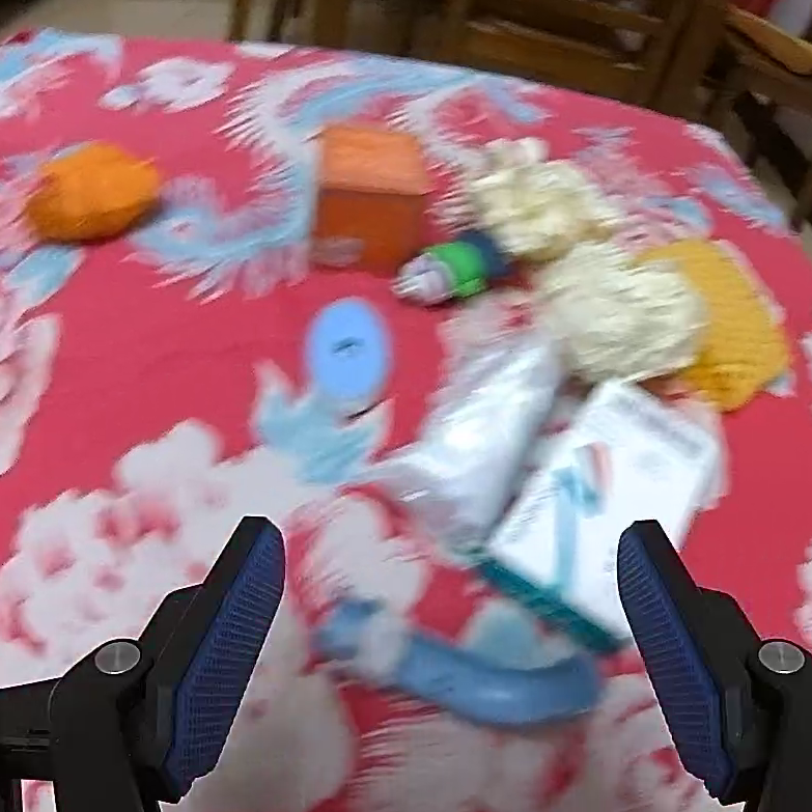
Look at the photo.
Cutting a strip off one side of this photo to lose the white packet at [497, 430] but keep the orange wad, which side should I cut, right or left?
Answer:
Right
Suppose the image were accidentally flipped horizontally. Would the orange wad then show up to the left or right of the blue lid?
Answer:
Right
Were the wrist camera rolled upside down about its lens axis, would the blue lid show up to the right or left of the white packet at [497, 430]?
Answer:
Right
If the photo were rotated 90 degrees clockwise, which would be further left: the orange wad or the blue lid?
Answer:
The blue lid
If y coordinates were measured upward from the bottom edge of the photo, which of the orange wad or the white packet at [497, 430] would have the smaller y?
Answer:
The white packet
